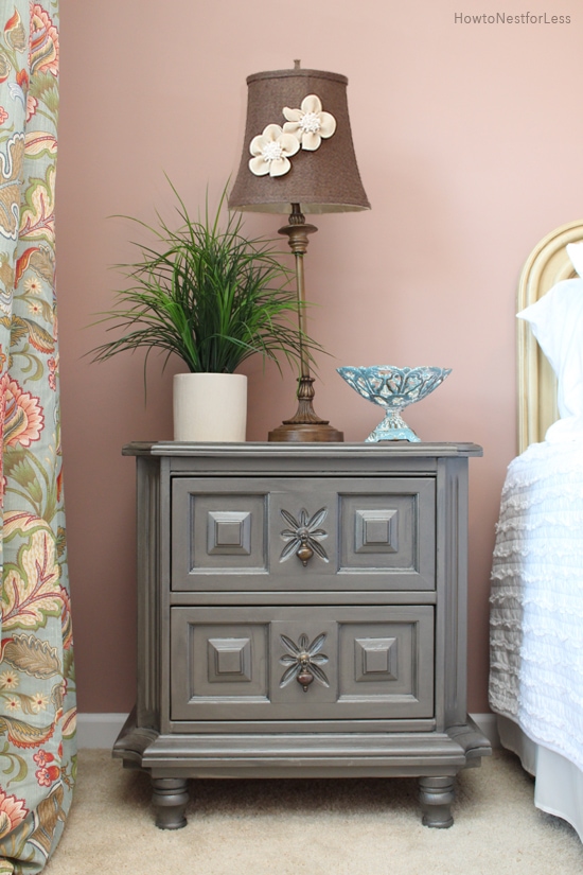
| the bottom drawer at (300, 664) range from camera | 205cm |
| distance between the table lamp at (299, 185) and the bottom drawer at (300, 664) | 81cm |
| Euclidean distance the teal glass bowl at (393, 394) to the top drawer at (301, 534) | 33cm |
| viewer distance to the gray nightstand at (301, 617) | 206cm |
| distance between the white ceramic planter at (210, 407) and the gray nightstand at (301, 617) | 40cm |
| distance from camera to the teal glass bowl at (393, 394) | 223cm |
